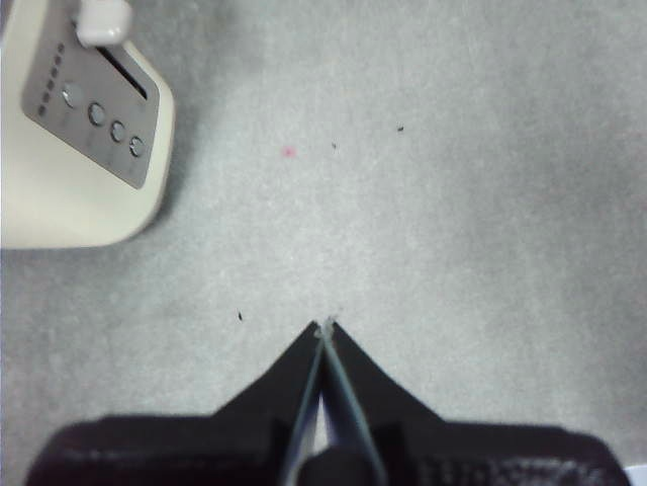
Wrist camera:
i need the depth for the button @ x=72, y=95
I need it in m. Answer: 0.251 metres
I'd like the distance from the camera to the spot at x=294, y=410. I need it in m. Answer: 0.082 metres
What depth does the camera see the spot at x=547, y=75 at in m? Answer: 0.344 metres
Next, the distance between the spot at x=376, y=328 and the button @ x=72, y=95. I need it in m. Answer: 0.232 metres
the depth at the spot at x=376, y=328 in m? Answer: 0.315 metres
